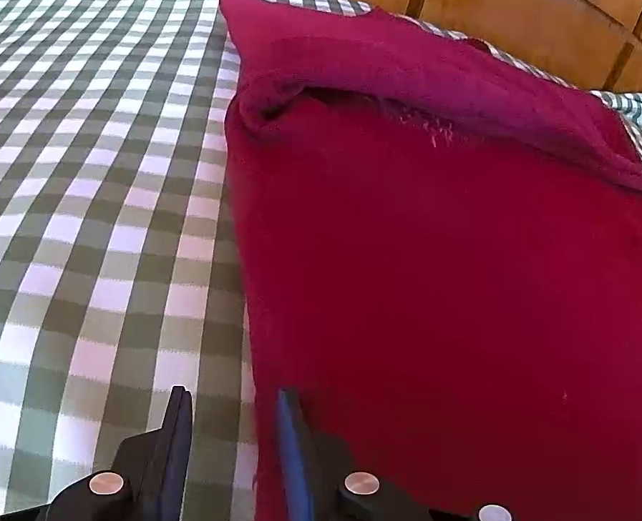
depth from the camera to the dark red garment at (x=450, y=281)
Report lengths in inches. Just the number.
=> 7.5
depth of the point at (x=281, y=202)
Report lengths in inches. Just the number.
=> 7.6
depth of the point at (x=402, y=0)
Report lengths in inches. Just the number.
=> 19.8
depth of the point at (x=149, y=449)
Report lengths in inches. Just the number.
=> 3.2
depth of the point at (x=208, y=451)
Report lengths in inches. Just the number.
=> 4.9
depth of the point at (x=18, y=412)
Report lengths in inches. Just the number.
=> 4.4
